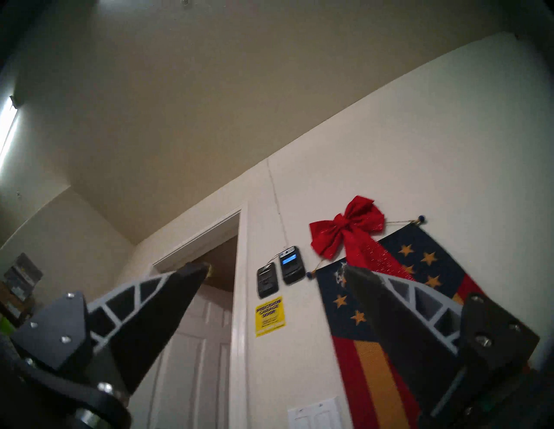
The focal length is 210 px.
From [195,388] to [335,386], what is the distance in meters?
1.003

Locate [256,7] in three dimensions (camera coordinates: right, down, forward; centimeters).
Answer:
(-12.3, -138.2, 117.7)

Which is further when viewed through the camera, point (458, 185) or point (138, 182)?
point (138, 182)

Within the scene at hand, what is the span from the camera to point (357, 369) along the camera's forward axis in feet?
1.254

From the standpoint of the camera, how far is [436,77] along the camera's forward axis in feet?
3.686

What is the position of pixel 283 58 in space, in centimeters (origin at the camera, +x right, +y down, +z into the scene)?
(6.1, -108.7, 136.2)

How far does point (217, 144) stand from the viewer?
166.6cm

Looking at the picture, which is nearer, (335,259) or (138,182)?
(335,259)

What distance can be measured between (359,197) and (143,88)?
1681mm

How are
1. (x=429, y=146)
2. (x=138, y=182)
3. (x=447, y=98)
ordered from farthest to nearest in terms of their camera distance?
1. (x=138, y=182)
2. (x=447, y=98)
3. (x=429, y=146)

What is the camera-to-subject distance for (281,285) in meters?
0.682

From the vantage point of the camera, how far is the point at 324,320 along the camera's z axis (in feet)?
1.690

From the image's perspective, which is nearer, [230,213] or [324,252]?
[324,252]

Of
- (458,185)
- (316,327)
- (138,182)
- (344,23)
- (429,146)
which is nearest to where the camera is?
(316,327)

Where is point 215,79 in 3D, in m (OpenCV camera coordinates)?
(-0.427, -0.960, 1.416)

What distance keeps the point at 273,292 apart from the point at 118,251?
6.392 ft

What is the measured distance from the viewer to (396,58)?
4.432ft

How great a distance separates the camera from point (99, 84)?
1.312m

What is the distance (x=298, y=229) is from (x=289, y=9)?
4.834ft

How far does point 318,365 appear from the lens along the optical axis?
0.440 meters

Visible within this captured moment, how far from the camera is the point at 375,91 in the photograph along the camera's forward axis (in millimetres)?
1494

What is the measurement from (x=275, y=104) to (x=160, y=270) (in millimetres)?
1505

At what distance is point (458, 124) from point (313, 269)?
0.829 meters
